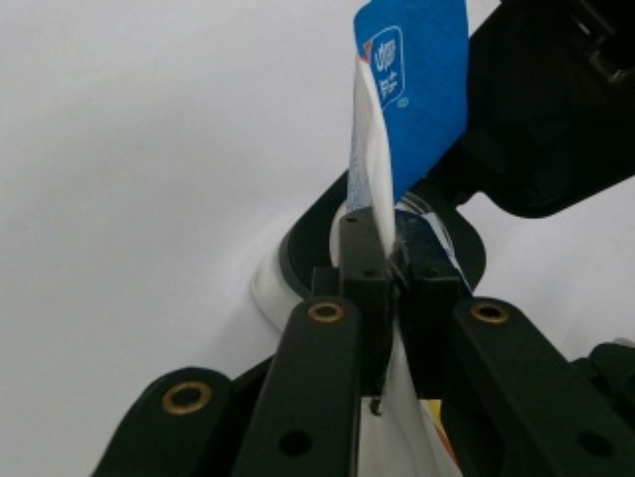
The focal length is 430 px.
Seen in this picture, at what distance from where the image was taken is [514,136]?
0.160 metres

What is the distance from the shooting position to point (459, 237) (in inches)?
7.22

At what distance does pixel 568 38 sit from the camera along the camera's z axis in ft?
0.431

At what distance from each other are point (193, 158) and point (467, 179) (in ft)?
0.482

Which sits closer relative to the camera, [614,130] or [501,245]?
[614,130]

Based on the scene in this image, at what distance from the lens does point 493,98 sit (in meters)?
0.158

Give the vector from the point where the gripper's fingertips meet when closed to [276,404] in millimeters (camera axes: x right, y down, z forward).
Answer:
(-20, 19, -55)

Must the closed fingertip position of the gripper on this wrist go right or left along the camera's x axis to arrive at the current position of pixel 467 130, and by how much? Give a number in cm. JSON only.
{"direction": "right", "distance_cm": 4.6}

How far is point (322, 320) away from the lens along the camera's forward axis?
73 millimetres

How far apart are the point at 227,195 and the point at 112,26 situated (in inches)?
4.65

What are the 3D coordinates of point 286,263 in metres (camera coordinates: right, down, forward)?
(-0.011, 0.009, 0.159)

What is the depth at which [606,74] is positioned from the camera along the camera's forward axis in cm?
13.0

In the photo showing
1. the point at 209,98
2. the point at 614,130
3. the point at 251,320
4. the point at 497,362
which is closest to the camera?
the point at 497,362

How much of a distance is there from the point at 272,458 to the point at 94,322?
0.183 metres

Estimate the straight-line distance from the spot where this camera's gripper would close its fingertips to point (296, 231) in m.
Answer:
0.054

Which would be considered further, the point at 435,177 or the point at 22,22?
the point at 22,22

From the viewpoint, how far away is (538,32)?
13.6 centimetres

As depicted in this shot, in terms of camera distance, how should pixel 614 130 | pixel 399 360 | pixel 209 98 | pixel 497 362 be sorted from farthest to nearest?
pixel 209 98
pixel 614 130
pixel 399 360
pixel 497 362

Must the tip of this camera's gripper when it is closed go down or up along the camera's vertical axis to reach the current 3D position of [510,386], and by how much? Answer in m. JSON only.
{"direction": "down", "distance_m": 0.018}

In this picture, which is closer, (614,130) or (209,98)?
(614,130)

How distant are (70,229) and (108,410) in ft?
0.283

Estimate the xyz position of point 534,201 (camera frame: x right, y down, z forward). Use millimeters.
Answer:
(88, -15, 170)

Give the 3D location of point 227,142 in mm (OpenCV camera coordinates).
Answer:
(-52, -56, 252)

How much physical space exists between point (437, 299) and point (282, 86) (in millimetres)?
225

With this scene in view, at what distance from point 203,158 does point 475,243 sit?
15.3 centimetres

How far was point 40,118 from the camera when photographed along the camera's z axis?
22.2cm

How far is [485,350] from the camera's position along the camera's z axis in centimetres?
6.3
